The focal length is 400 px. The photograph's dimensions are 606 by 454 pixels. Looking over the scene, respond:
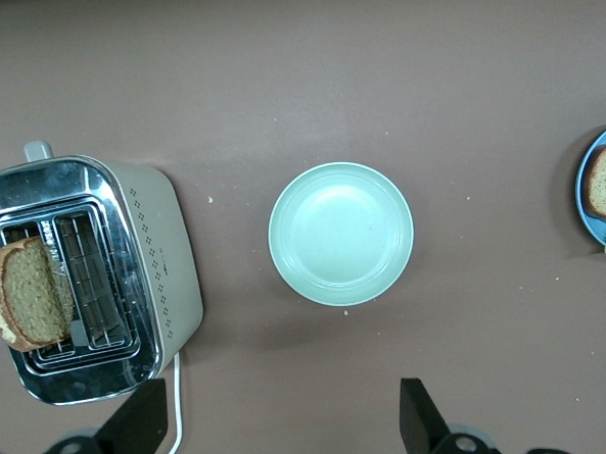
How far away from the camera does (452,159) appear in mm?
553

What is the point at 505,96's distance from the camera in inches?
21.41

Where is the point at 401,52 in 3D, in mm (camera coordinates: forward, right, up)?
(541, 134, 238)

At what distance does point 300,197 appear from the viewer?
0.548 m

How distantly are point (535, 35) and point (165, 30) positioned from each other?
1.656 feet

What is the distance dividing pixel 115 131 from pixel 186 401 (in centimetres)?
40.7

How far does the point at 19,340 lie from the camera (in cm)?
35.6

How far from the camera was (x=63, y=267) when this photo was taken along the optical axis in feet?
1.285

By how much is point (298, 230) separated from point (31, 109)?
408mm

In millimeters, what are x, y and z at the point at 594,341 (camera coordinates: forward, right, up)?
(572, 433, -170)

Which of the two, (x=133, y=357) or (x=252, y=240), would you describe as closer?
(x=133, y=357)

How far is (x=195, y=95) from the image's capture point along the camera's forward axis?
0.550 meters

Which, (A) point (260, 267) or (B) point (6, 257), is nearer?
(B) point (6, 257)

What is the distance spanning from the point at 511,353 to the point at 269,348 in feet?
1.181

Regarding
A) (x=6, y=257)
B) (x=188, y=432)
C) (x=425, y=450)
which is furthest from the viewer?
(x=188, y=432)

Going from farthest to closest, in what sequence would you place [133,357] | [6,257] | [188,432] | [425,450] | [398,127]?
1. [188,432]
2. [398,127]
3. [133,357]
4. [6,257]
5. [425,450]

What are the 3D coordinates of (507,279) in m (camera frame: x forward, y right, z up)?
(0.566, 0.297, -0.076)

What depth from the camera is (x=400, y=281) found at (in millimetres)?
569

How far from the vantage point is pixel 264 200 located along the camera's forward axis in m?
0.562

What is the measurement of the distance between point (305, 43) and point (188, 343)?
457mm

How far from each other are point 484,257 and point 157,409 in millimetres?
527

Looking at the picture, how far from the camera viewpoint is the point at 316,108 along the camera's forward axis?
550mm

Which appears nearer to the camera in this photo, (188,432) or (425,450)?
(425,450)
